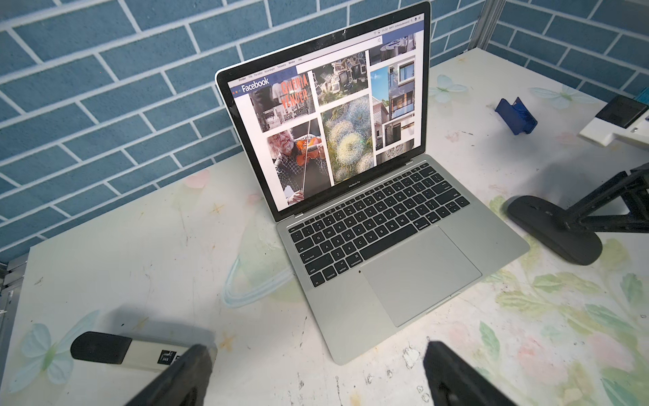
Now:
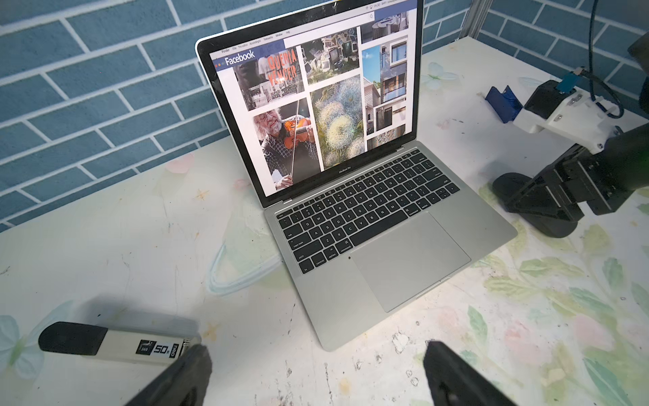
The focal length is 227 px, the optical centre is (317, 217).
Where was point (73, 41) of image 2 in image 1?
[104, 72]
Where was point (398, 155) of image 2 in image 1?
[406, 168]
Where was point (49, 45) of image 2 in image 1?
[84, 77]
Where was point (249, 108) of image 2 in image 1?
[264, 129]
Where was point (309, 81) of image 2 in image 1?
[320, 103]
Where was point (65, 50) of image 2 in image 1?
[97, 80]
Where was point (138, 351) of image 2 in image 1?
[159, 361]
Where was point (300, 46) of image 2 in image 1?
[311, 71]
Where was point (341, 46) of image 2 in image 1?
[351, 69]
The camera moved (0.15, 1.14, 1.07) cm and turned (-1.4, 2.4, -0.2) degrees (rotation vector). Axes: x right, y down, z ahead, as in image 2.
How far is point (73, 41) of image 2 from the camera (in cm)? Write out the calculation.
Match in image 1: (104, 72)
Lens distortion: small, but non-square pixels can throw off triangulation
Depth ≈ 29.9 cm
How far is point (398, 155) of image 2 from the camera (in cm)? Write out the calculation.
Match in image 1: (406, 168)
Lens distortion: small
Without the rotation = (406, 168) rotated by (1.4, -2.4, 0.2) degrees = (396, 163)
Shift in y = 163 - 155 = 8 px, too small to triangulate
Depth ≈ 40.4 cm
